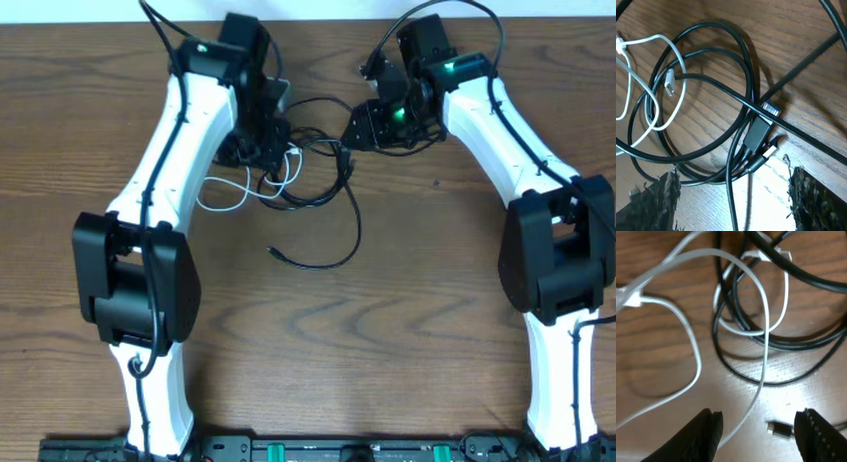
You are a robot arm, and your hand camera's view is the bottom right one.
checking depth order, the spot at x=765, y=444 or the spot at x=839, y=295 nearer the camera? Answer in a sentence.
=> It looks like the spot at x=839, y=295 is nearer.
How far from the small black plug at pixel x=778, y=429 is the spot at x=821, y=448? I need it in mm. No need to be exact. Tell me briefly.
=> About 170 millimeters.
What distance is the small black plug at pixel x=778, y=429 from the camera at? I need it in mm. No need to be exact. Tell me briefly.
=> Roughly 226 millimeters.
depth of the spot at x=813, y=414
I need it in mm. No need to be exact. Tell me briefly.
=> 82 millimeters from the camera.
How far back from the lens is the spot at x=729, y=412? I need it in mm. No need to be exact. Tell me briefly.
=> 220 millimeters, roughly.
